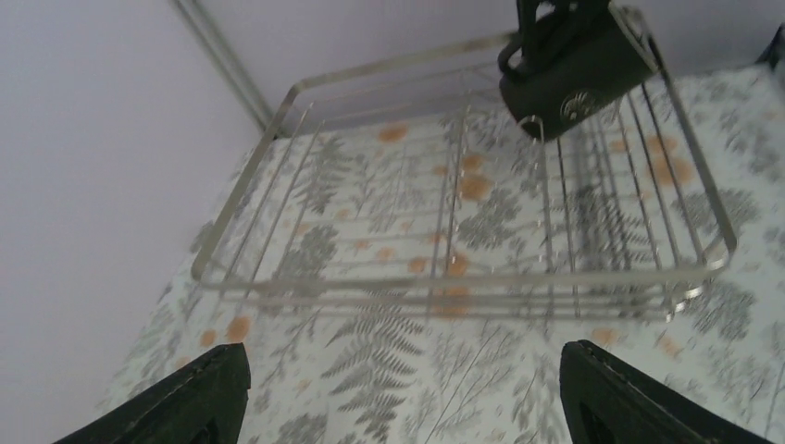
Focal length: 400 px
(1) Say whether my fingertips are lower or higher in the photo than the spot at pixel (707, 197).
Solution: lower
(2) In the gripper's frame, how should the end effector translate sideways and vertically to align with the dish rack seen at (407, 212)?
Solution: 0.9 centimeters to the right; 11.9 centimeters down
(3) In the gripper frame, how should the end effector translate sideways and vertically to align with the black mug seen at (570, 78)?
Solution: 14.7 centimeters to the right; 3.8 centimeters up
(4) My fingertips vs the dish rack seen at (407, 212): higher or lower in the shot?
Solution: lower
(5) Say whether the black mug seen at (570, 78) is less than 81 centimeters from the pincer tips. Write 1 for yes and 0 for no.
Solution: 1
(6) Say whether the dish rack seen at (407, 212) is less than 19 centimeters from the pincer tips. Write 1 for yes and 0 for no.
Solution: 0
